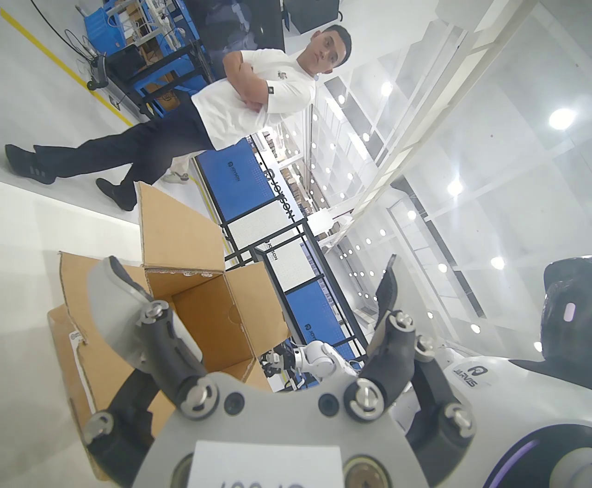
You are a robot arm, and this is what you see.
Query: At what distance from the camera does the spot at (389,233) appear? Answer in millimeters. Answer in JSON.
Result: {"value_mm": 6555}
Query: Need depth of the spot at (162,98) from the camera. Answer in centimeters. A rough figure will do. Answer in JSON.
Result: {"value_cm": 261}
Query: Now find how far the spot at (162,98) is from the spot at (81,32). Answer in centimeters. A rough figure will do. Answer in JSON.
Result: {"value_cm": 97}
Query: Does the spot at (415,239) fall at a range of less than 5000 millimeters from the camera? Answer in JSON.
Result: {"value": false}
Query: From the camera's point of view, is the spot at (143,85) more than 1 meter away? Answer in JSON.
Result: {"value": true}
